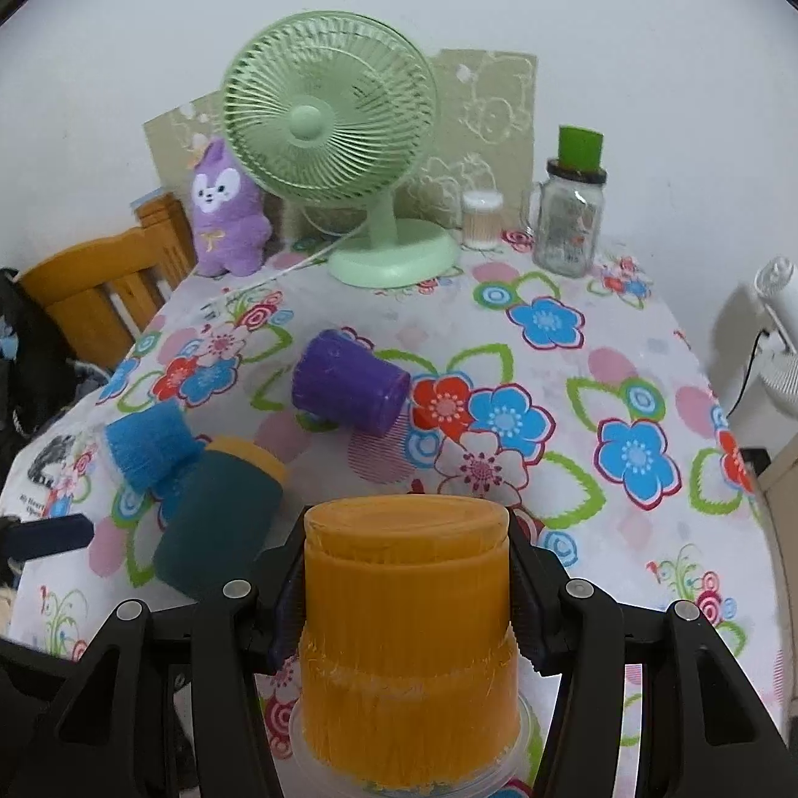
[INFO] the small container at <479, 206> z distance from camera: 42.7 centimetres
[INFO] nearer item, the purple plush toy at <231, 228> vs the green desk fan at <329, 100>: The green desk fan
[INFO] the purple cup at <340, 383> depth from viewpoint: 26.5 centimetres
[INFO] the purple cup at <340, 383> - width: 8.4 centimetres
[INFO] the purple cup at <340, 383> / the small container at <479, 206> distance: 32.9 centimetres
